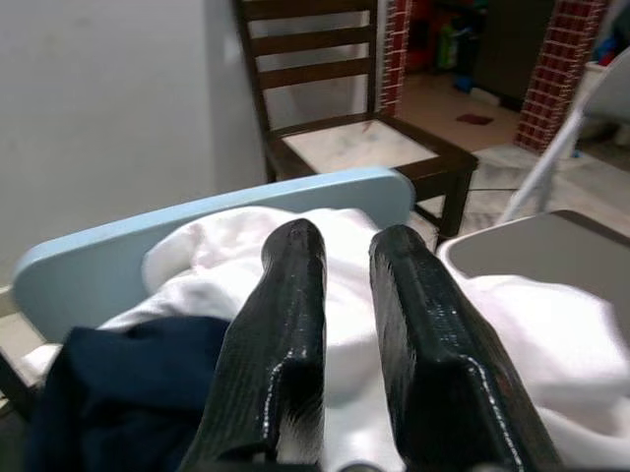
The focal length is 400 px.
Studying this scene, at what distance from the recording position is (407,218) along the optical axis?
0.459m

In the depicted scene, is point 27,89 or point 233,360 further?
point 27,89

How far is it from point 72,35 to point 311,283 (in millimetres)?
1078

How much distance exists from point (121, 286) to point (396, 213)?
29.3 cm

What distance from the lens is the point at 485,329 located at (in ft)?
0.206

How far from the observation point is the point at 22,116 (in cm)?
91.5

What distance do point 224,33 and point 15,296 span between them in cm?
89.7

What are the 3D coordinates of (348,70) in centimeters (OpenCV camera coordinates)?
(9.7, -45.6, 111.0)

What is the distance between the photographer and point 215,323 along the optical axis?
21.8 cm

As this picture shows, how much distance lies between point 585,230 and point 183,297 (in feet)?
2.599

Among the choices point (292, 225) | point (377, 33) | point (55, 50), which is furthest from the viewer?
point (377, 33)

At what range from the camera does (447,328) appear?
2.40 inches

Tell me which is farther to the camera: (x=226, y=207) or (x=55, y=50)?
(x=55, y=50)

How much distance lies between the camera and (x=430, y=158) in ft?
2.997

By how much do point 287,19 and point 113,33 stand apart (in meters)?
0.429

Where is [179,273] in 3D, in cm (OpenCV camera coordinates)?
(-12.1, 3.7, 35.3)

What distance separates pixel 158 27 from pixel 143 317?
0.931m

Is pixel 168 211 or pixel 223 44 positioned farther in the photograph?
pixel 223 44

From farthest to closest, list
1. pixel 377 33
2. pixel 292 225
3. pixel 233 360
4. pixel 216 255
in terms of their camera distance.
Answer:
pixel 377 33, pixel 216 255, pixel 292 225, pixel 233 360

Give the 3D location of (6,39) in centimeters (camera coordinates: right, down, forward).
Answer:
(-65.9, -41.2, 84.4)

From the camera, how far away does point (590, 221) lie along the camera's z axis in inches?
30.77

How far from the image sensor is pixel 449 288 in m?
0.069

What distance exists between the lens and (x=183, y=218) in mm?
359
